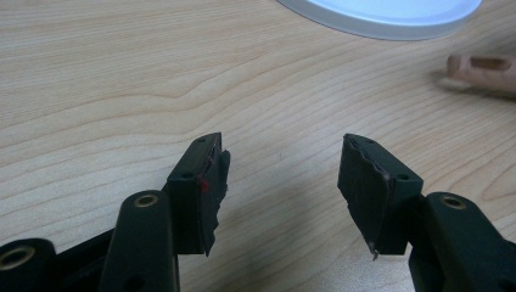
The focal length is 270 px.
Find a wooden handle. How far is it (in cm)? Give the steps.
Position in the image: (488, 72)
Edge pixels: (481, 86), (482, 58)
Apparent span = √((482 - 481)² + (86 - 58)²) = 28 px
Actual span ≈ 1.7 cm
Depth = focal length · actual span / apparent span = 270 · 1.7 / 28 = 16.4 cm
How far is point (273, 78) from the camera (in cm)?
16.5
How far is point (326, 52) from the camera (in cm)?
18.2
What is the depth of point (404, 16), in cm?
19.4
